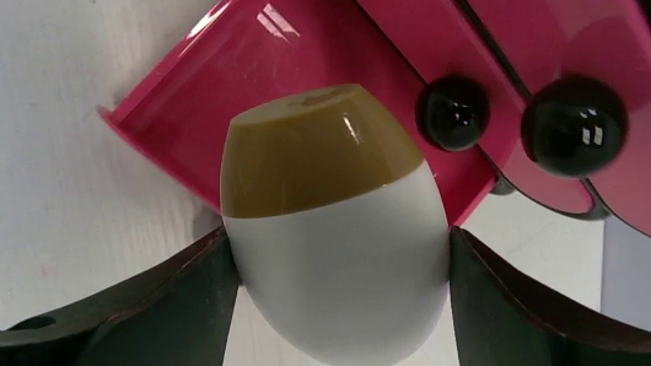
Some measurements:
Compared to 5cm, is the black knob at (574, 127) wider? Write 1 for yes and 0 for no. 0
